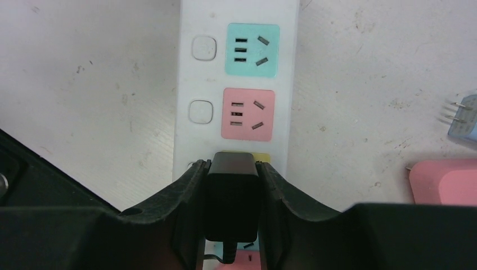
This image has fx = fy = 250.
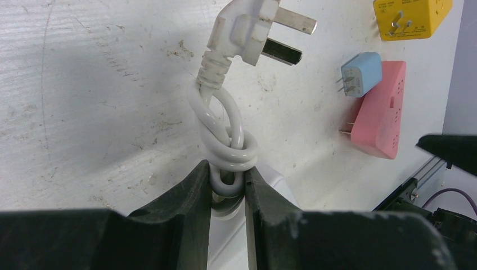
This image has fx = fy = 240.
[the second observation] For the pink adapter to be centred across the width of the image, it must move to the left.
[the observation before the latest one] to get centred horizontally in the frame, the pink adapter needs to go left.
